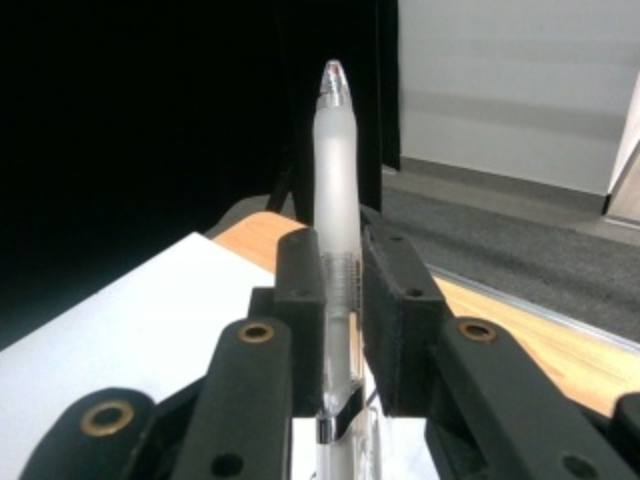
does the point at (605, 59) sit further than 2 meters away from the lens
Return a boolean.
False
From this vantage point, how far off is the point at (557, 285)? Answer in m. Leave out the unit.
1.24
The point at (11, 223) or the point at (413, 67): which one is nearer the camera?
point at (11, 223)
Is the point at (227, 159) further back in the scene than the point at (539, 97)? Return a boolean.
False
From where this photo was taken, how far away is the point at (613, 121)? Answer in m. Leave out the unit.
1.29
